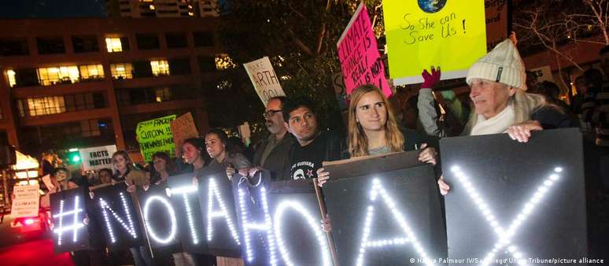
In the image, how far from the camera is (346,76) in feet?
15.8

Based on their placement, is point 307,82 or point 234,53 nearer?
point 307,82

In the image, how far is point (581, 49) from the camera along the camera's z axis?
19.7m

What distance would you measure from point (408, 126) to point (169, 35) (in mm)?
50333

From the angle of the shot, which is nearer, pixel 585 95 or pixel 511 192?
pixel 511 192

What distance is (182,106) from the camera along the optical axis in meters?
50.3

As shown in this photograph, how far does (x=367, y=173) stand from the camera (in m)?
2.50

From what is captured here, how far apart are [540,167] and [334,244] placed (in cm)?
135

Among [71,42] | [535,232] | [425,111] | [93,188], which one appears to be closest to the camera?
[535,232]

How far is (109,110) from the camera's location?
1828 inches

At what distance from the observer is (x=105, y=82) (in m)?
46.4

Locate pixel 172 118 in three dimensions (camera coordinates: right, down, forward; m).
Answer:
(-2.79, -0.31, 8.30)

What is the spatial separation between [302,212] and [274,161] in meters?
0.94

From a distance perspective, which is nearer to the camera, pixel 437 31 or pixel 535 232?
pixel 535 232

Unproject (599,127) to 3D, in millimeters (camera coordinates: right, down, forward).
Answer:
(2903, -58, 3861)

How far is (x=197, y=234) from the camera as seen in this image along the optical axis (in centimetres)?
421

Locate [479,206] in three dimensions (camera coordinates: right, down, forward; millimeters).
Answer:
(981, 412, 2195)

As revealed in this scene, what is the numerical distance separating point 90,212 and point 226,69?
20104 mm

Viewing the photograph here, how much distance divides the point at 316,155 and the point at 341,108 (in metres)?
3.63

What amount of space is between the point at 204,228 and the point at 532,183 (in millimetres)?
3105

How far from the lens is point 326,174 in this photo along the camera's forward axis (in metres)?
2.60

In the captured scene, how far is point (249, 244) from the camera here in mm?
3551

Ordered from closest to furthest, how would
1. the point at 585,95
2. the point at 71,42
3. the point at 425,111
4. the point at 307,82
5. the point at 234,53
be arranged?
the point at 425,111 → the point at 585,95 → the point at 307,82 → the point at 234,53 → the point at 71,42
